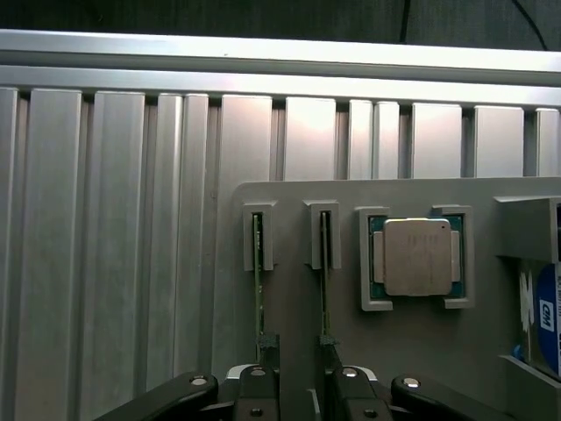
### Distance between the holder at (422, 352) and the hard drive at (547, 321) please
roughly 6.7 centimeters

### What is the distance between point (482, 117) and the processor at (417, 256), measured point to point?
roughly 10.2 centimeters

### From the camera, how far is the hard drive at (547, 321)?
roughly 18.0 centimeters

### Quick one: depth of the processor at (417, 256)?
roughly 19.2 centimeters

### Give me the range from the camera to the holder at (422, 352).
roughly 20.5 centimeters

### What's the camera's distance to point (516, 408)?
roughly 19.6 centimeters

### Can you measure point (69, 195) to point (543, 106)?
roughly 30.3 centimeters

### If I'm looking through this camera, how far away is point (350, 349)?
roughly 20.4 centimeters

